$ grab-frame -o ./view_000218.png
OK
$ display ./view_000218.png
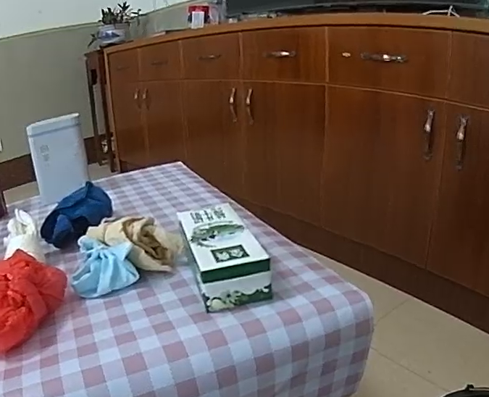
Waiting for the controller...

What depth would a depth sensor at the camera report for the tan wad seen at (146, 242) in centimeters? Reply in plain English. 39.1cm, roughly.
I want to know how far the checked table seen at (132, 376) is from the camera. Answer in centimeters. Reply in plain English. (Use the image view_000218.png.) I'd say 26.2cm.
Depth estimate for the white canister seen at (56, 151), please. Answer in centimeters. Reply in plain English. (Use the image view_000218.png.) About 61.2cm.
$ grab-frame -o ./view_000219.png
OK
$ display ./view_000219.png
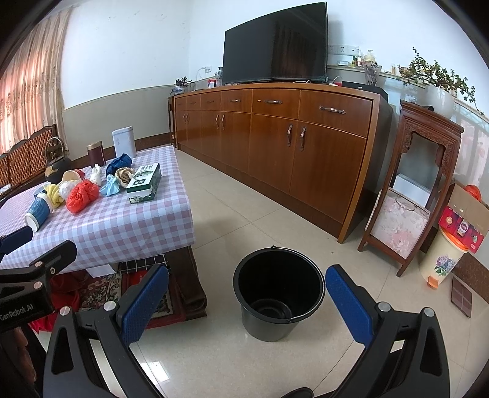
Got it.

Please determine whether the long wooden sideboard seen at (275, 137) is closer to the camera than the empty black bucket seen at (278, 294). No.
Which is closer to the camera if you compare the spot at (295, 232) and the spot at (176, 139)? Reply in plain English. Looks like the spot at (295, 232).
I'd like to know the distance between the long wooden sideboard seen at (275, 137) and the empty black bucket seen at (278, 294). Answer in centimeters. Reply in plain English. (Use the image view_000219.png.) approx 83.7cm
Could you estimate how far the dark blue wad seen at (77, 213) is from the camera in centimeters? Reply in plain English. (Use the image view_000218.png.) 46.2cm.
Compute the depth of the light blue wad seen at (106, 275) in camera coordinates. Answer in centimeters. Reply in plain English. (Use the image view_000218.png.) About 35.3cm from the camera.
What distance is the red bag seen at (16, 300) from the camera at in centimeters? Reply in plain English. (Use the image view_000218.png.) The depth is 29.3cm.
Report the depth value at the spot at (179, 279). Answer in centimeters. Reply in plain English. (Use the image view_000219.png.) I'd estimate 47.1cm.
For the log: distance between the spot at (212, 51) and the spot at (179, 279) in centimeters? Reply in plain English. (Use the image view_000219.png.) Somewhere around 256.4cm.
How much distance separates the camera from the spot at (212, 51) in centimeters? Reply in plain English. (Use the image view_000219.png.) The depth is 172.7cm.
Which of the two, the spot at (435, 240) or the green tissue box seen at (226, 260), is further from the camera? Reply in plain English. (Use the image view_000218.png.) The spot at (435, 240) is further.
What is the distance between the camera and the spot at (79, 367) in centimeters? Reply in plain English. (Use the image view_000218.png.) That's 26.3cm.
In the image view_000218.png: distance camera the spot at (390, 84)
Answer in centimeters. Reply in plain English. Around 106.7cm.
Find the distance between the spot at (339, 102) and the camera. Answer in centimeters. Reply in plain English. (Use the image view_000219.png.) 65.9cm, roughly.
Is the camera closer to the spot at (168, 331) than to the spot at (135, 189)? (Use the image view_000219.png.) No.
